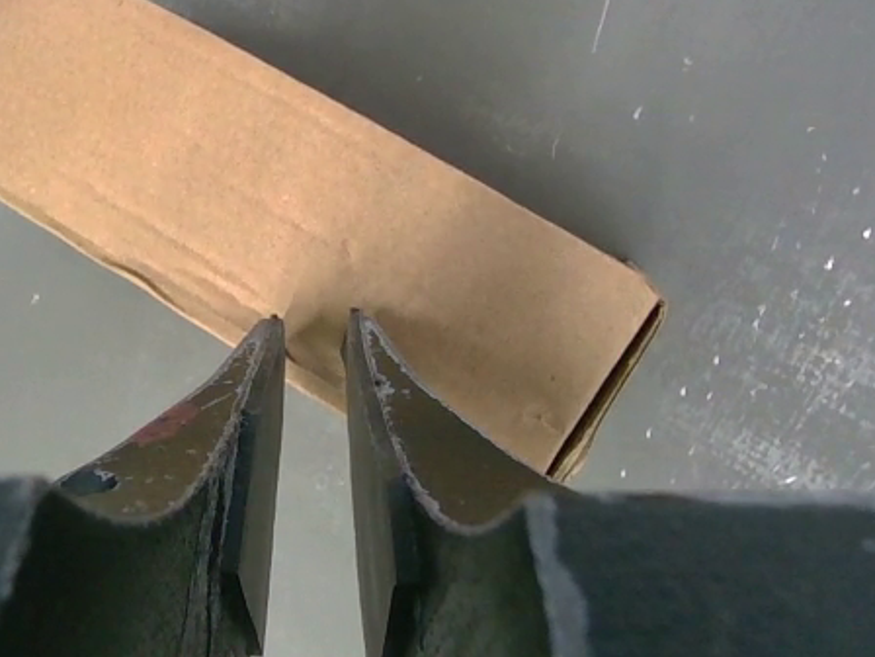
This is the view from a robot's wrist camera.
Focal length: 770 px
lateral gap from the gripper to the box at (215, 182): Left: 2.0 centimetres.
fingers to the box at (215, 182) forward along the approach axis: 2.6 centimetres.
